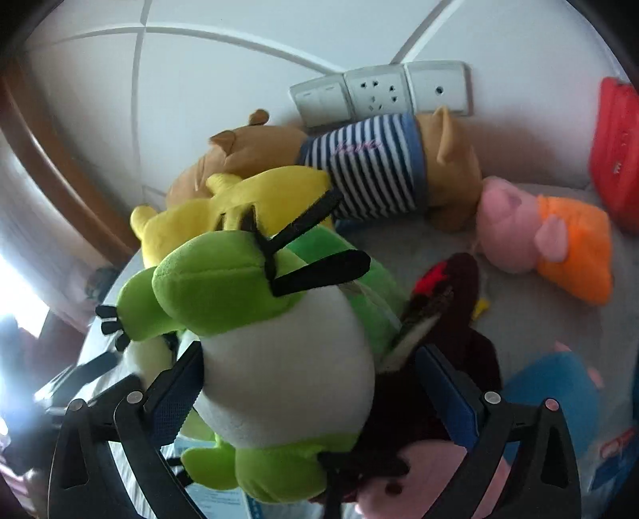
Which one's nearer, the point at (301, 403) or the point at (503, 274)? The closer one is the point at (301, 403).
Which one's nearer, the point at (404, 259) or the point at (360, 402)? The closer one is the point at (360, 402).
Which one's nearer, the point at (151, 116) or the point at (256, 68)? The closer one is the point at (256, 68).
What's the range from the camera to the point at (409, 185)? Approximately 9.0 in.
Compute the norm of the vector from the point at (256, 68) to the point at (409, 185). My estimate is 11.2 in.
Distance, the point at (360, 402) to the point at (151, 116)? Looks like 22.2 in.
